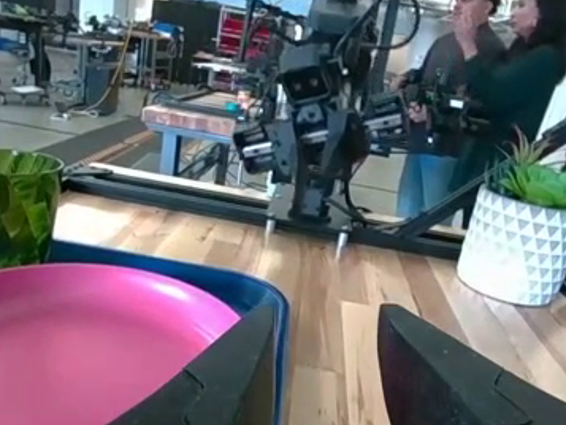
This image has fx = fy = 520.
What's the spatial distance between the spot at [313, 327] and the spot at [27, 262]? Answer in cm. Approximately 27.1 centimetres
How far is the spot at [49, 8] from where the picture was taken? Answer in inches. Approximately 187.9 inches
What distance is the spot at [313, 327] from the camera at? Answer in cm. Approximately 49.8 centimetres
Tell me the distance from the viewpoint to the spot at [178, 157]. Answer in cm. Approximately 191.1 centimetres
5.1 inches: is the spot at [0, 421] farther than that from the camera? Yes
